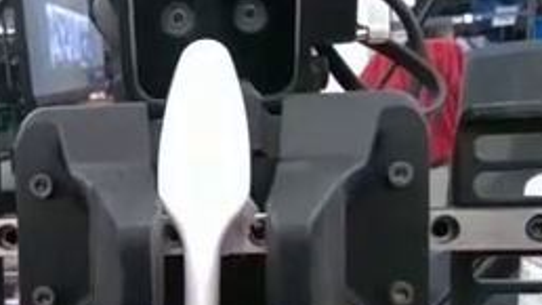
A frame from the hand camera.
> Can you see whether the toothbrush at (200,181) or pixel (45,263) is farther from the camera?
The farther one is pixel (45,263).
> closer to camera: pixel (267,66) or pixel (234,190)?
I'd say pixel (234,190).
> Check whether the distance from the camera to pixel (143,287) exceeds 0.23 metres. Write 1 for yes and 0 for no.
0
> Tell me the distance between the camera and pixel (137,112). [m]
Pixel (137,112) sits about 0.152 metres away.
